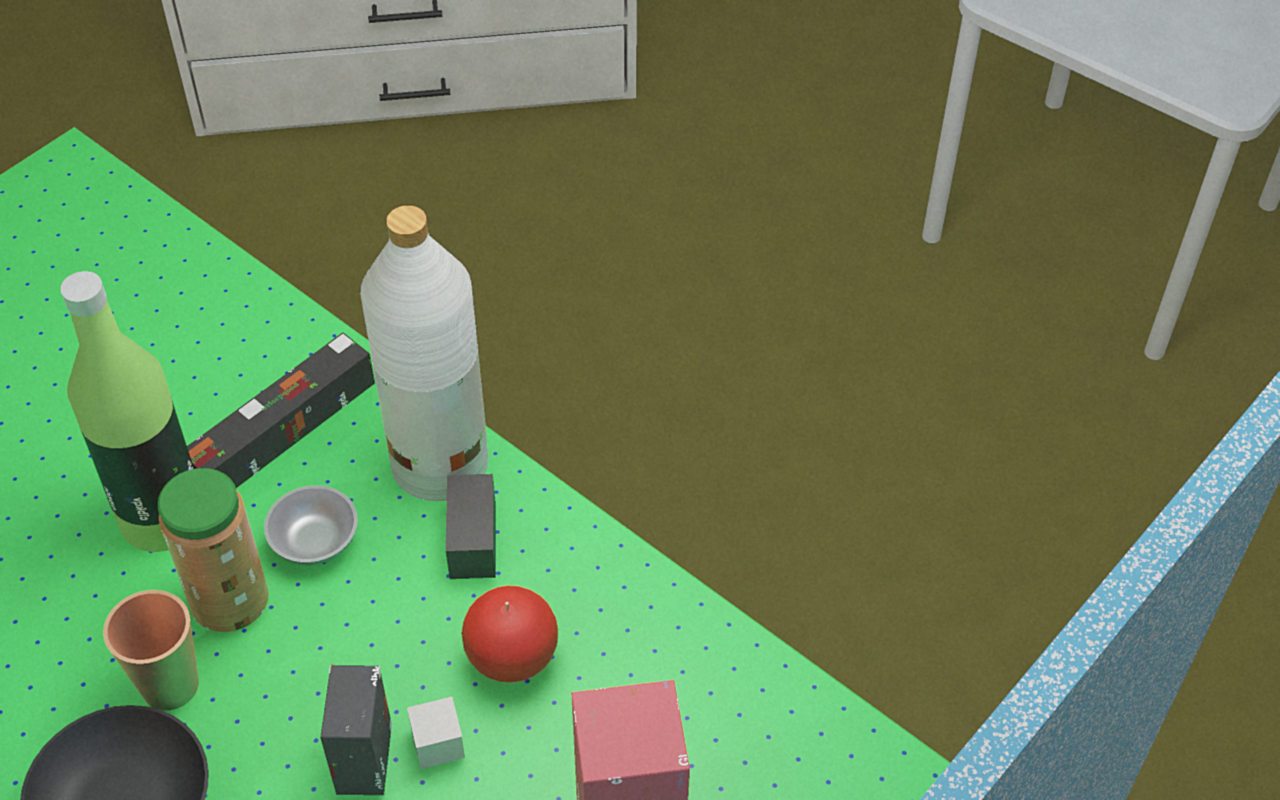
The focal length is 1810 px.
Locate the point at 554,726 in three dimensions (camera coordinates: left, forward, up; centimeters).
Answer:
(6.9, 146.3, -26.4)

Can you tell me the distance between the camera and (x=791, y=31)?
3.075 meters

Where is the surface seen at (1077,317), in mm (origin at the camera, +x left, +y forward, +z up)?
(-648, 2679, 122)

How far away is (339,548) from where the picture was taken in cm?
153.6

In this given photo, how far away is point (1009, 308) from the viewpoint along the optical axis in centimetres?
268.9

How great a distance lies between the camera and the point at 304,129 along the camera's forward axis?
2.920 m

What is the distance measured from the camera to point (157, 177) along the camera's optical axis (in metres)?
2.850

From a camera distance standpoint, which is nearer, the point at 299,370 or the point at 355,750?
the point at 355,750

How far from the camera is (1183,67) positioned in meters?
2.336

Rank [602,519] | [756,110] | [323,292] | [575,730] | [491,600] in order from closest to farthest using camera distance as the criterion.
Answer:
[575,730], [491,600], [602,519], [323,292], [756,110]

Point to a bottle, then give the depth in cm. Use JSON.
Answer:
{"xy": [425, 359], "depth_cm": 144.7}

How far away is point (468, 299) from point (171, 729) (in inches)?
16.32

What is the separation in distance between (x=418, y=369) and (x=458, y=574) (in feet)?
0.643

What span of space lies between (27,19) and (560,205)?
1019mm

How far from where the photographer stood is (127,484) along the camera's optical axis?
58.53 inches

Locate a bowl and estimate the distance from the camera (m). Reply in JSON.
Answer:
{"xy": [311, 525], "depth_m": 1.578}

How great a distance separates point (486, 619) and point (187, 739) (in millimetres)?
253

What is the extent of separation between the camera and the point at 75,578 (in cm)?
154.8

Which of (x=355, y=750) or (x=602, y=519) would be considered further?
(x=602, y=519)
